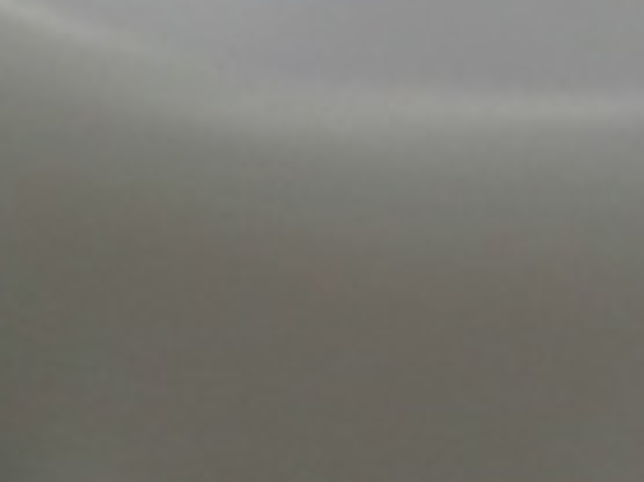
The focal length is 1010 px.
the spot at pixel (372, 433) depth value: 4.9 centimetres
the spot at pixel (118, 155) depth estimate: 4.6 centimetres
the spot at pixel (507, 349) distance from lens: 4.6 centimetres
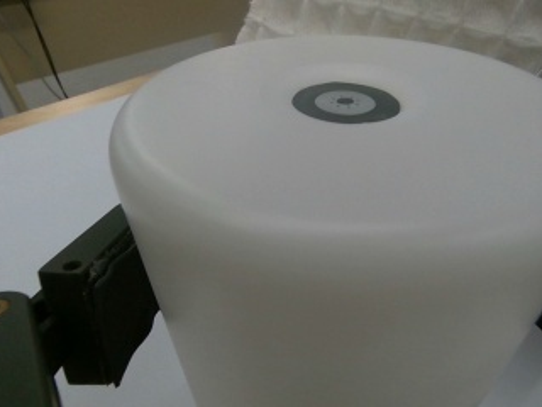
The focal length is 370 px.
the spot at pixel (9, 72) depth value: 133.4 centimetres
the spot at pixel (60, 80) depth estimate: 141.3 centimetres
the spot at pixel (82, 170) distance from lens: 27.4 centimetres
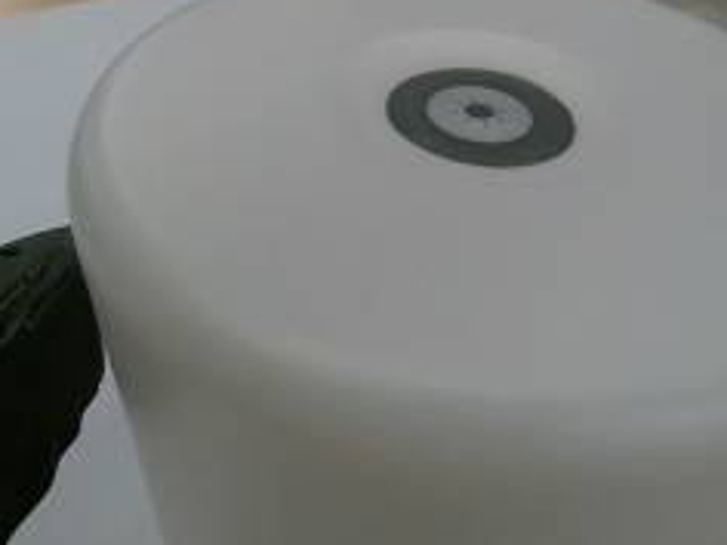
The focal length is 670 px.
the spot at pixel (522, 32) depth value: 7.7 centimetres
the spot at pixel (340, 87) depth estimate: 6.7 centimetres
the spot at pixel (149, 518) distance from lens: 15.9 centimetres
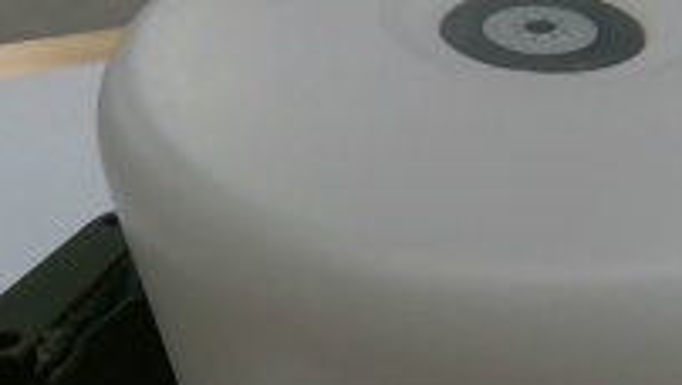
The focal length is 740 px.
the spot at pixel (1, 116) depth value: 35.0 centimetres
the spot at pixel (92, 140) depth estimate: 33.6 centimetres
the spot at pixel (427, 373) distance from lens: 4.9 centimetres
